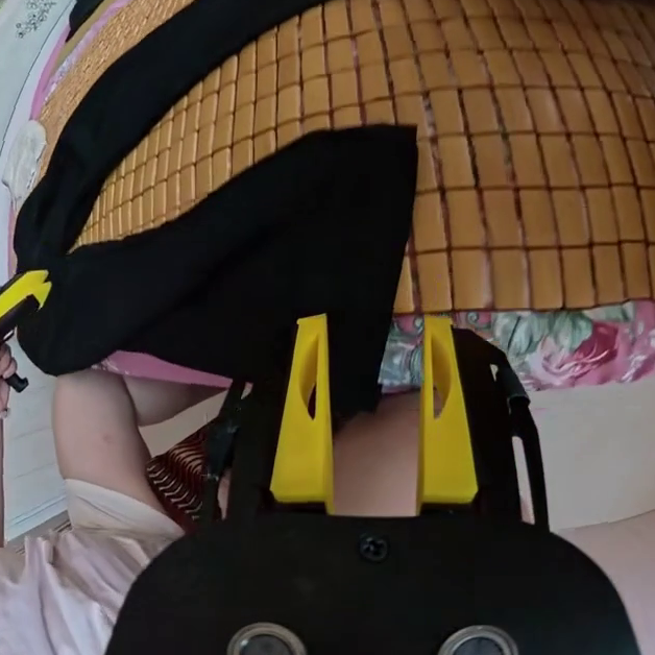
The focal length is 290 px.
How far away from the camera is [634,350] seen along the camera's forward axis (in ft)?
0.463

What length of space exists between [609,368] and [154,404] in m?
0.762

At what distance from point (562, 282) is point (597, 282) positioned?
0.092ft

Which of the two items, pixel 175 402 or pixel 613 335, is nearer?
pixel 613 335

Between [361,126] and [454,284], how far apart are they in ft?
0.455

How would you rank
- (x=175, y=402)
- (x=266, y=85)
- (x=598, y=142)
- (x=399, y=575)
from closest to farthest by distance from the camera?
(x=399, y=575)
(x=598, y=142)
(x=266, y=85)
(x=175, y=402)

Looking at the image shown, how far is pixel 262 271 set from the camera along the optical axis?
0.237 meters

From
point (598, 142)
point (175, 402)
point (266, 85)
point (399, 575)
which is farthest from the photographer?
point (175, 402)

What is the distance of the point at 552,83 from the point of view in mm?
129

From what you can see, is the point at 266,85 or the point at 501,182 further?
the point at 266,85

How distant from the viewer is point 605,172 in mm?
127

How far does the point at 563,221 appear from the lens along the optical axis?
0.487ft

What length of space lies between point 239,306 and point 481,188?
0.212 meters

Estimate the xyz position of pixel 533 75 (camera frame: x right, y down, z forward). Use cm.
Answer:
(14.9, -19.6, 13.4)

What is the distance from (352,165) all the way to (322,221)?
47 millimetres

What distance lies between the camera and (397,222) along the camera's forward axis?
191mm

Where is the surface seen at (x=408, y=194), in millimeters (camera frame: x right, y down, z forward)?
(54, -93, 186)

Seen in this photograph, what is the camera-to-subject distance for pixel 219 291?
0.256 m

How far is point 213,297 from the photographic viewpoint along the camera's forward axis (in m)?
0.259

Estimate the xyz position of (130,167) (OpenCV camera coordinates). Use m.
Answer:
(-0.266, -0.201, 0.307)

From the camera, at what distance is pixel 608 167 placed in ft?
0.412

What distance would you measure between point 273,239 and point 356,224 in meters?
0.069

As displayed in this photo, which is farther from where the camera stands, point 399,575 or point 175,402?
point 175,402
